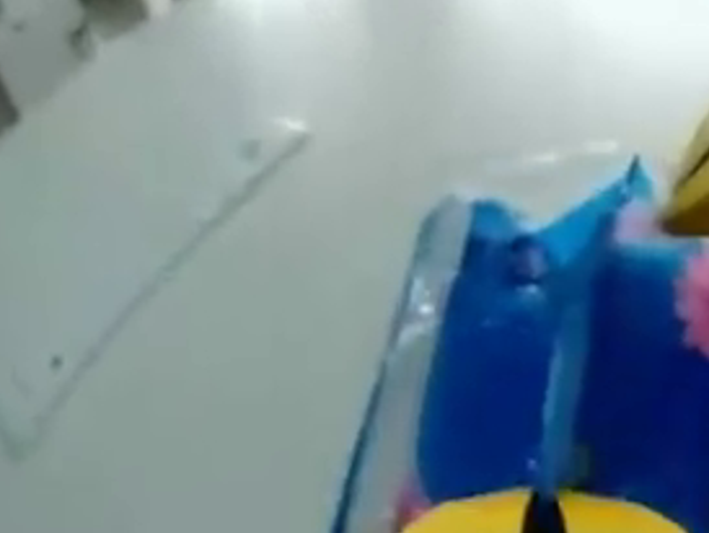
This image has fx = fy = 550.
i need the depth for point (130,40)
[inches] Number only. 30.4
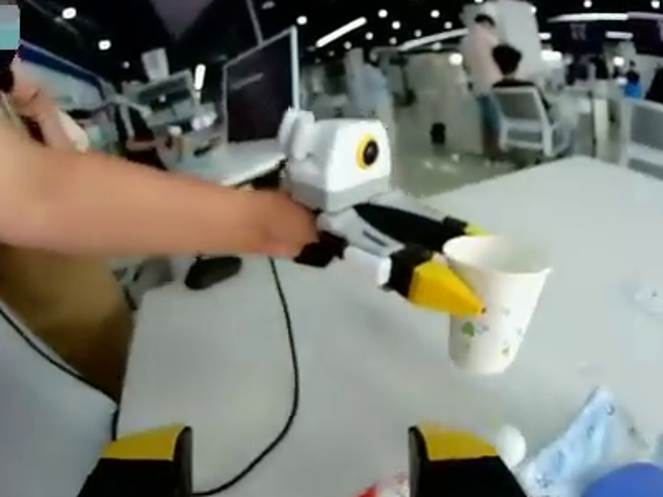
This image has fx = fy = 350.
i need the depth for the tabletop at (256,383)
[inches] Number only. 12.5
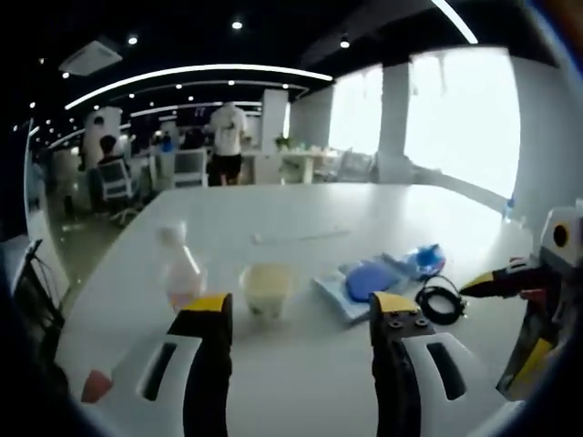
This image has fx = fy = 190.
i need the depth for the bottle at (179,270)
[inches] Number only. 6.7
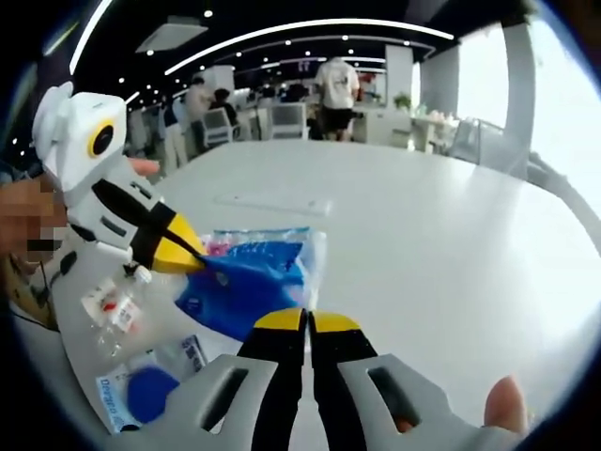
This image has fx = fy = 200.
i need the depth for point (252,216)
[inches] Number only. 16.4
